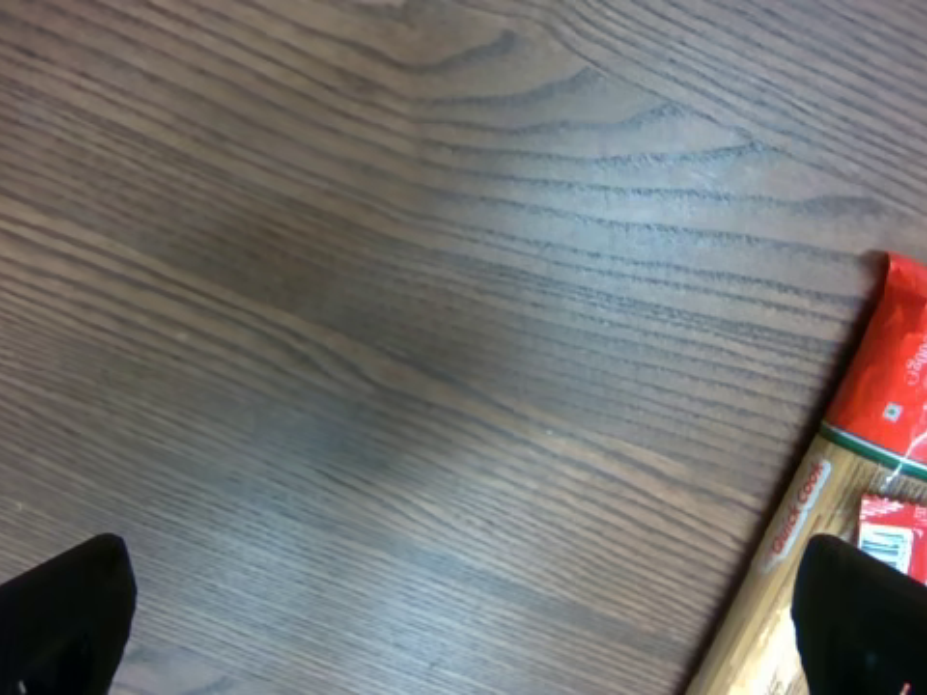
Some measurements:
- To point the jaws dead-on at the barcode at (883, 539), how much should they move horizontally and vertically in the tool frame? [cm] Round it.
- right 15 centimeters; down 8 centimeters
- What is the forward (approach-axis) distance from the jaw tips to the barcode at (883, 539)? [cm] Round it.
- around 9 centimeters
